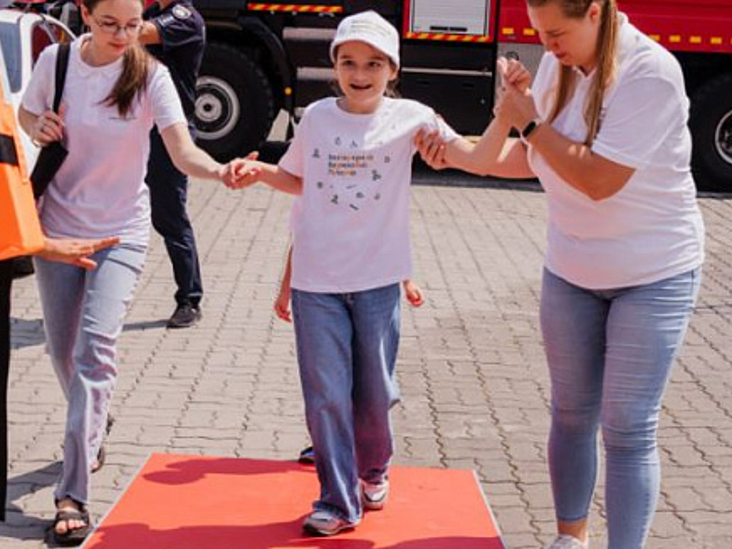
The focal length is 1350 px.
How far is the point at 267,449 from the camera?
18.6 feet

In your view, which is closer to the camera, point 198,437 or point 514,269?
point 198,437

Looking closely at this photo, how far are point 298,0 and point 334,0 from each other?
0.35 meters

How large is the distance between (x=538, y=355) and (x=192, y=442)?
2307 millimetres

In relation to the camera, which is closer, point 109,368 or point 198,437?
point 109,368

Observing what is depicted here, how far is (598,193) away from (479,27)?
9423 millimetres

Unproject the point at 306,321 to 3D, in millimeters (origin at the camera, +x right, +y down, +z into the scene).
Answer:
(-186, 147, 4243)

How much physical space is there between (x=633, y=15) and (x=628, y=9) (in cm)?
8

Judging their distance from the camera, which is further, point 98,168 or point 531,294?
point 531,294

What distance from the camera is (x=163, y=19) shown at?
24.4ft

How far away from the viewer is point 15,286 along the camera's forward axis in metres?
8.43

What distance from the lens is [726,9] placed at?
12861mm

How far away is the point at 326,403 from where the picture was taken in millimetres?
4222

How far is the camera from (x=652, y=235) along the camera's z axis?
12.7 feet

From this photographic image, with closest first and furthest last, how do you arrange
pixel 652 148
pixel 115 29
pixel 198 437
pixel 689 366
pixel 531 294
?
pixel 652 148, pixel 115 29, pixel 198 437, pixel 689 366, pixel 531 294

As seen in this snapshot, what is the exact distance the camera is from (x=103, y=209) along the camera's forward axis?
4647 millimetres

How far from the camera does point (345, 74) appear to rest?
13.7 ft

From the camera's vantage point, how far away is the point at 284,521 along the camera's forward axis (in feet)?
14.5

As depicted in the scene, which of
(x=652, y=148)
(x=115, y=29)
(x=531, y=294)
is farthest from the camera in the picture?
(x=531, y=294)

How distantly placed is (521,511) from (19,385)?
2640mm

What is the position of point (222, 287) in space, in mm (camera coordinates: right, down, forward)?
(-904, 85, 8553)

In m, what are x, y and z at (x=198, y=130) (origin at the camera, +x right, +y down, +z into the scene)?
(-1.60, -1.39, 13.04)

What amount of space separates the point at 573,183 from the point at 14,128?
1.53 meters
